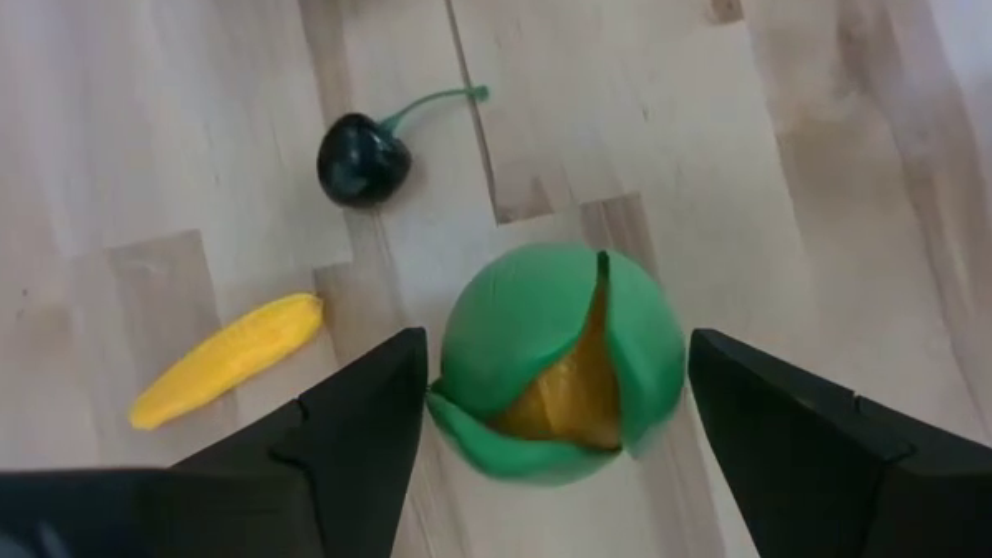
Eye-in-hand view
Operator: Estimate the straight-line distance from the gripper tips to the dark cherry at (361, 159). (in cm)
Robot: ~7.6 cm
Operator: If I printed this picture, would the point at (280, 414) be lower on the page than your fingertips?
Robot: yes
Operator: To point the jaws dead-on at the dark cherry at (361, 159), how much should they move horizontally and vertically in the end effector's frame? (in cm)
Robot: left 5.2 cm, up 3.1 cm
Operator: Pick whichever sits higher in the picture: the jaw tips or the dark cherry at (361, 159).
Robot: the dark cherry at (361, 159)
